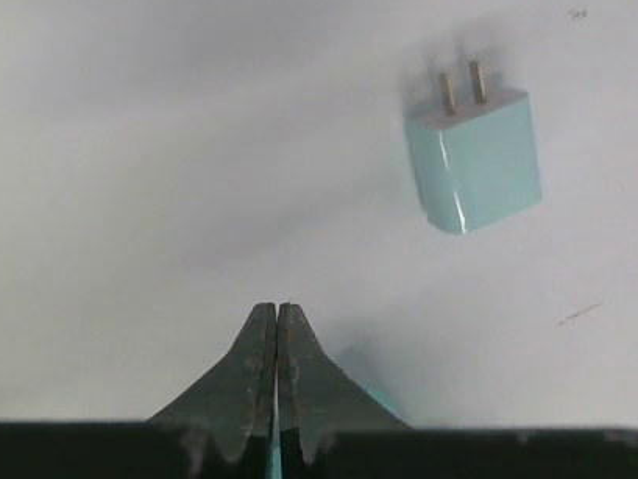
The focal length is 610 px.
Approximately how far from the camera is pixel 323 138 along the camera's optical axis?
0.222 metres

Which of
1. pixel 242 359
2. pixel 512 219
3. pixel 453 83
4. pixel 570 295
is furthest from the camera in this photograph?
pixel 570 295

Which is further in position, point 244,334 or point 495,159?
point 495,159

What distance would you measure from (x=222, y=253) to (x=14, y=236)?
0.072 meters

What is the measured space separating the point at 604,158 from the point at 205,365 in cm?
18.9

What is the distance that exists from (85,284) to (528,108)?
0.554 ft

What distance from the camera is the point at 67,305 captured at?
21.4 cm

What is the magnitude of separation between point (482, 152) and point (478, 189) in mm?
13

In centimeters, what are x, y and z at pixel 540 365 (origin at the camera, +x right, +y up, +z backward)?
(10.7, -6.1, -29.9)

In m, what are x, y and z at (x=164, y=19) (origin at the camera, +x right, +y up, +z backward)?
(-0.049, 0.070, -0.190)

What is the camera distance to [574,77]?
9.68 inches

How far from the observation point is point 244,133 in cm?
21.2

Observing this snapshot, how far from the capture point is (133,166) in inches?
8.02

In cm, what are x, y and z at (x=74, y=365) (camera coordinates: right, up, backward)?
(-9.2, -4.7, -22.3)

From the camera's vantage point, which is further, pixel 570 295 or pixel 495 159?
pixel 570 295

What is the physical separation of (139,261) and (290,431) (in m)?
0.156

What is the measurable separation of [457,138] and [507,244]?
72mm

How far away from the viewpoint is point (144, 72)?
0.637 feet

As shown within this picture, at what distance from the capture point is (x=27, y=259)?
0.667 ft

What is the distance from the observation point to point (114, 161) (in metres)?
0.201

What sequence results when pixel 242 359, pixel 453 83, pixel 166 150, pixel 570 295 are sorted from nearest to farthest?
pixel 242 359 → pixel 166 150 → pixel 453 83 → pixel 570 295

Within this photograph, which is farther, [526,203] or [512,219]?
[512,219]

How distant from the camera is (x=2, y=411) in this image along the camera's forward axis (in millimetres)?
220
